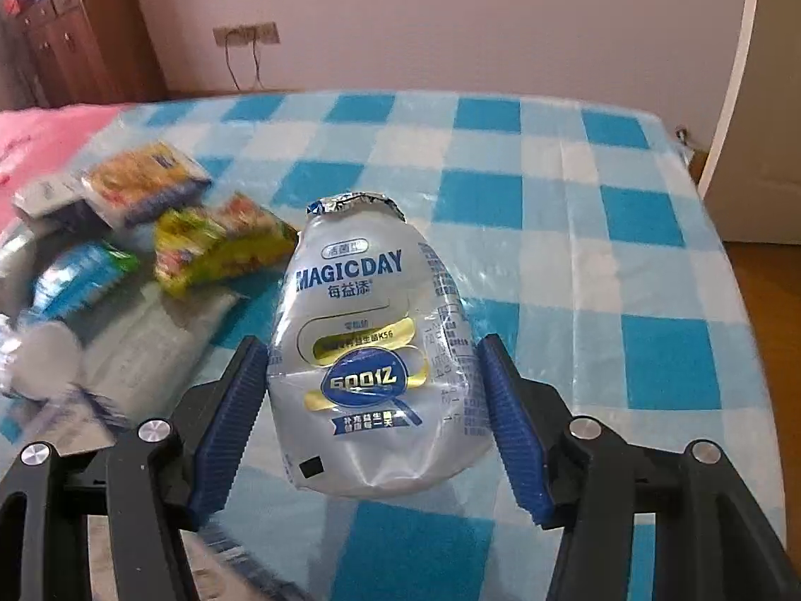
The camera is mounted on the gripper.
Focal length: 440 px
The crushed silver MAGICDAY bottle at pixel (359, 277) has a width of 0.054 meters.
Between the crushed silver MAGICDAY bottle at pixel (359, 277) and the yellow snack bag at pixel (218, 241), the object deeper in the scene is the yellow snack bag.
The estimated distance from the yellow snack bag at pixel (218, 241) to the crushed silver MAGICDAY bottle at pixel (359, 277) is 0.131 meters.
